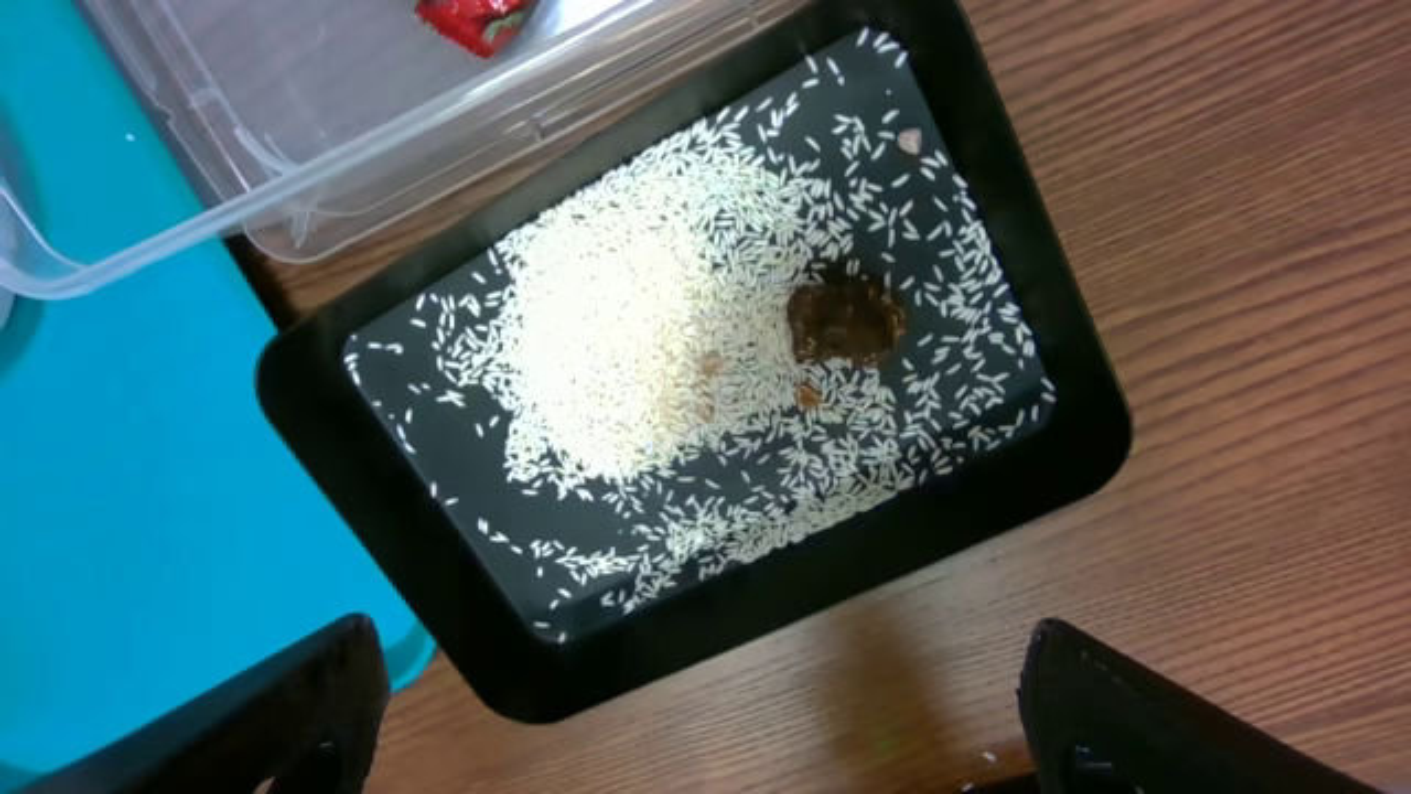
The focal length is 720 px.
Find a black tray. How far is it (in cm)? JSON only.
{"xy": [541, 680], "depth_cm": 31.6}
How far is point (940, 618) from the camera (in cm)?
31.4
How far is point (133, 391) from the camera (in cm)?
30.4
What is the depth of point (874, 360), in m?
0.28
